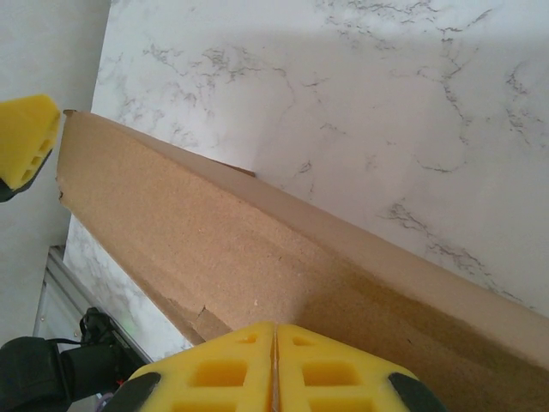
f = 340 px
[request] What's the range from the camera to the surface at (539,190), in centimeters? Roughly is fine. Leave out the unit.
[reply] 19
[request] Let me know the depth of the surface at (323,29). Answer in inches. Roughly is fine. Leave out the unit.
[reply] 11
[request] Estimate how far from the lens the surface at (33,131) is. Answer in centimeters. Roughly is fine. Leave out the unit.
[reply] 22
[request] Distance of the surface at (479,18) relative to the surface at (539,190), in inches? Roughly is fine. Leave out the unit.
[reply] 4
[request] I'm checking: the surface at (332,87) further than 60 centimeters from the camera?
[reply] no
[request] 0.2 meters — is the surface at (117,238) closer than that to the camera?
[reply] yes
